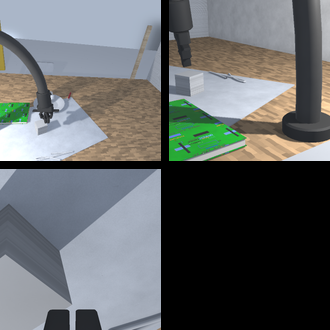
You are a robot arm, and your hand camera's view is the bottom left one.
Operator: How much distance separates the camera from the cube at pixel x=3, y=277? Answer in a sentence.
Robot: The cube at pixel x=3, y=277 lies at roughly 99 mm from the camera.
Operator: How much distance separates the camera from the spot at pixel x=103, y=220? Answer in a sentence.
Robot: The spot at pixel x=103, y=220 lies at roughly 151 mm from the camera.
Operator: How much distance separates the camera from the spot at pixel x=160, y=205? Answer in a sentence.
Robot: The spot at pixel x=160, y=205 lies at roughly 153 mm from the camera.
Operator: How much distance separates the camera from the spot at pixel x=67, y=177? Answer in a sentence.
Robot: The spot at pixel x=67, y=177 lies at roughly 128 mm from the camera.
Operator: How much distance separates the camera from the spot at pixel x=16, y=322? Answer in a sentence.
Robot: The spot at pixel x=16, y=322 lies at roughly 120 mm from the camera.
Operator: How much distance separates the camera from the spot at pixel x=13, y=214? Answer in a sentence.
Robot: The spot at pixel x=13, y=214 lies at roughly 125 mm from the camera.
